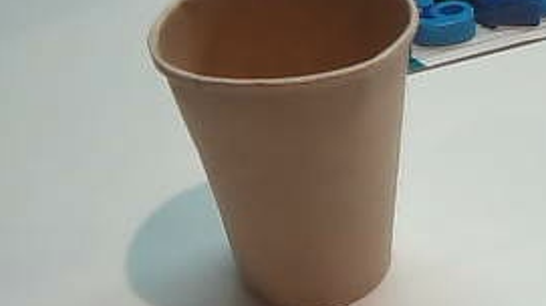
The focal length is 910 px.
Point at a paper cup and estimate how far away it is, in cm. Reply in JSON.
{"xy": [281, 59], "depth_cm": 30.3}
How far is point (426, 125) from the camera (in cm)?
37.6
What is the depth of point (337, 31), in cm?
29.6
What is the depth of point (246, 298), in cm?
30.0
